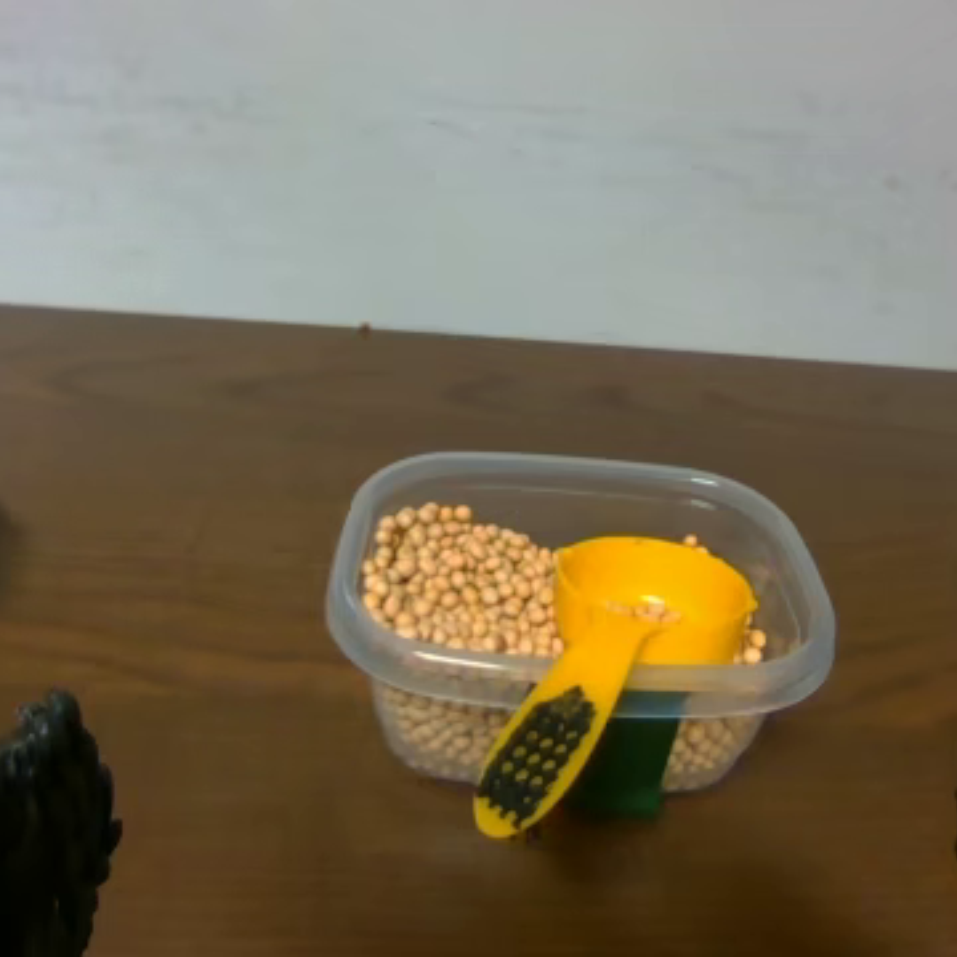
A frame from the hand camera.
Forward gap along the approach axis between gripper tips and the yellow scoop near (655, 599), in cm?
Around 19.0 cm.

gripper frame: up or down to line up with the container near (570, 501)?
Down.

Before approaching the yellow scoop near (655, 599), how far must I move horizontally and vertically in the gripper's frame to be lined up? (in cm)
Right 4.9 cm, then down 9.7 cm.

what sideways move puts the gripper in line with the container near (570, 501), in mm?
Right 20 mm.

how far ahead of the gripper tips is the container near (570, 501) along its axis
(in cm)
Around 22.4 cm.

